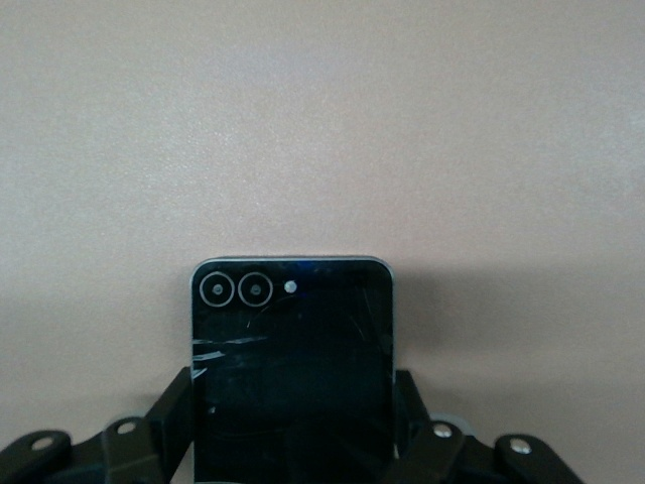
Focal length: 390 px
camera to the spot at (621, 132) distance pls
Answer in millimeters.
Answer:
150 millimetres.
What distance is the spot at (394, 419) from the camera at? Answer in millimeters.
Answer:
It's about 141 millimetres away.
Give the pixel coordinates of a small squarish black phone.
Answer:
(291, 343)
